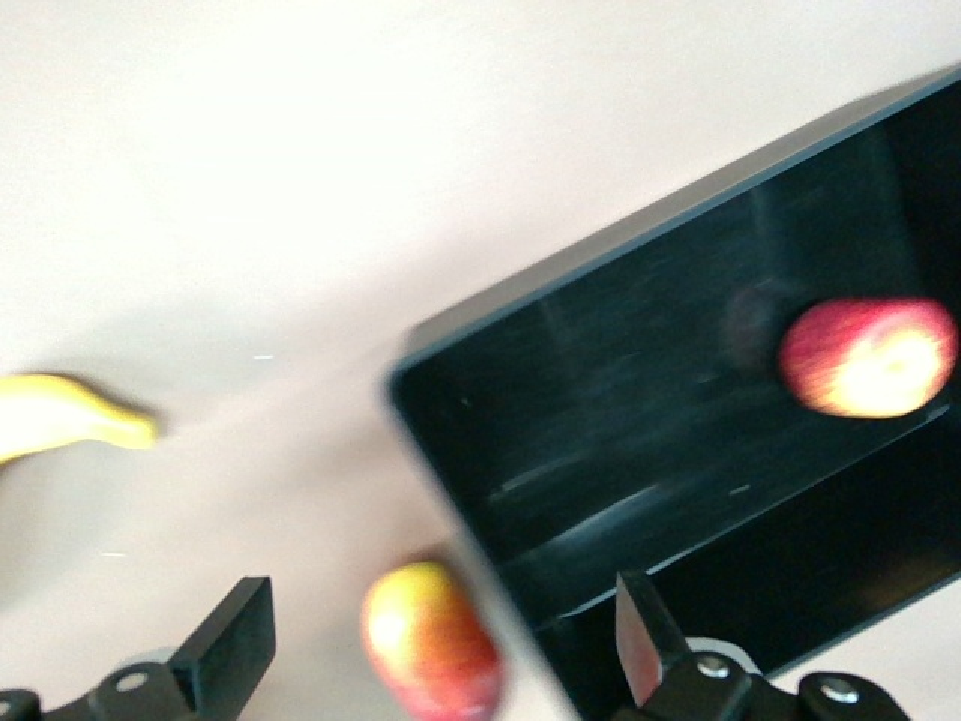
Poking the yellow banana so it moves toward the image's vertical centre line: right or left side? -> left
Does the right side of the frame lie nearer to the yellow banana than the left side does? -> no
